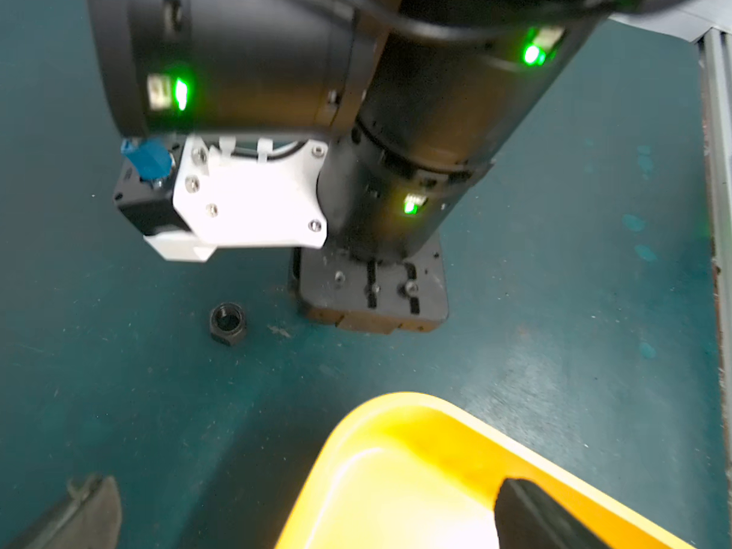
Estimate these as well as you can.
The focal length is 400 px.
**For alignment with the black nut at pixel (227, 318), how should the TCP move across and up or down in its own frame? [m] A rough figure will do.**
left 0.05 metres; down 0.06 metres

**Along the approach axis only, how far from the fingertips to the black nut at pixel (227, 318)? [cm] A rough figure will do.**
approx. 17 centimetres

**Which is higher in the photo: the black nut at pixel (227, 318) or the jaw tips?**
the black nut at pixel (227, 318)

